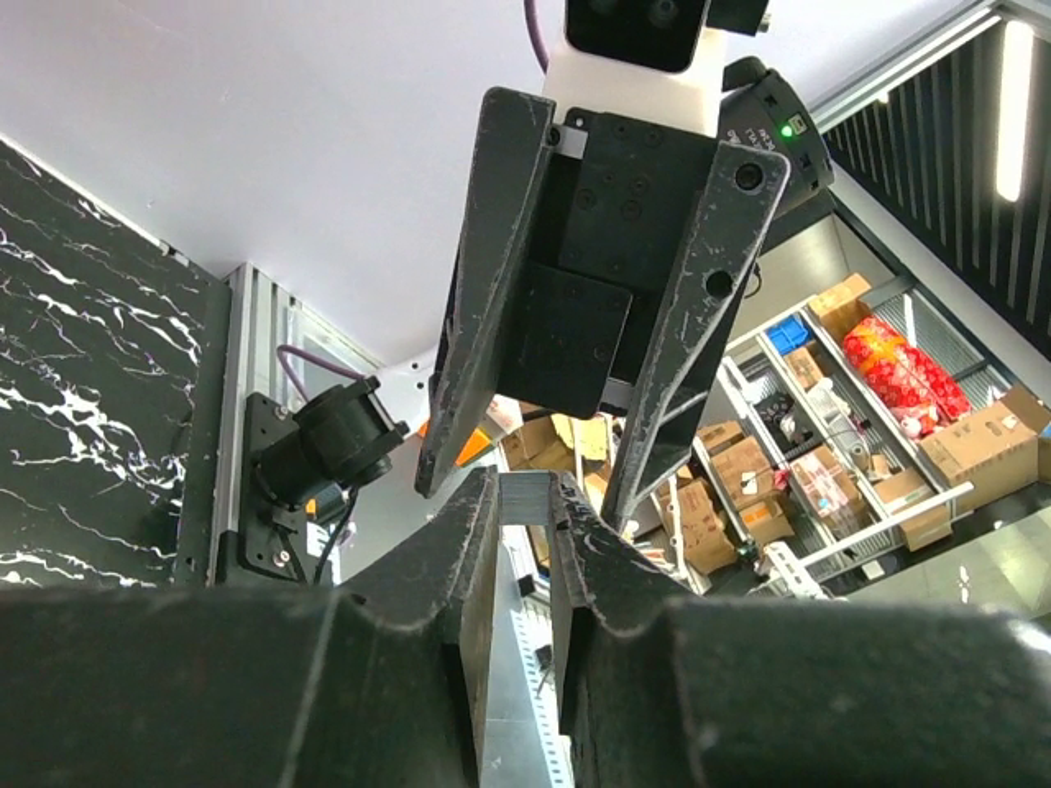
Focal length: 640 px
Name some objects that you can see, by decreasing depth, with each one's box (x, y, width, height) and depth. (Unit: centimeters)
metal shelving rack: [695, 282, 313, 301], 445.0 cm
blue box: [767, 317, 44, 39], 438.2 cm
cardboard box: [810, 274, 60, 69], 427.6 cm
cardboard box: [783, 348, 41, 43], 426.9 cm
cardboard box: [713, 437, 65, 74], 407.0 cm
red plastic bag: [844, 317, 127, 118], 392.6 cm
cardboard box: [741, 499, 54, 48], 391.3 cm
cardboard box: [659, 481, 78, 92], 387.2 cm
cardboard box: [790, 447, 75, 91], 379.1 cm
cardboard box: [867, 453, 25, 28], 378.6 cm
cardboard box: [874, 468, 78, 84], 364.6 cm
cardboard box: [920, 401, 118, 113], 341.8 cm
fluorescent tube light: [997, 21, 38, 181], 292.4 cm

